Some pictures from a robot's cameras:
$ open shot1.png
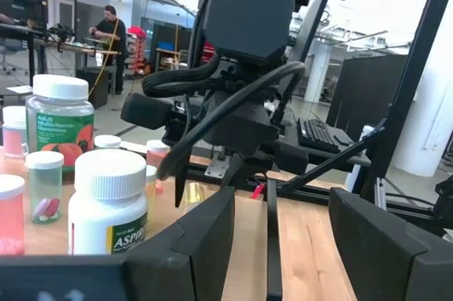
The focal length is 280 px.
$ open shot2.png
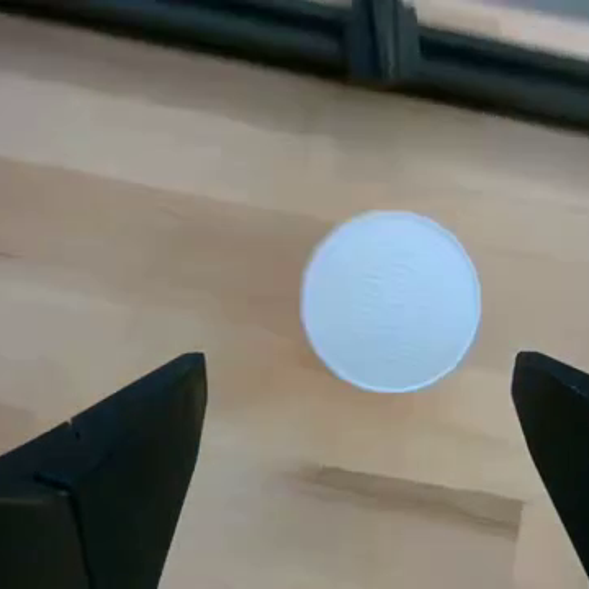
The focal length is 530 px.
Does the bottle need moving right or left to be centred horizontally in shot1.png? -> Right
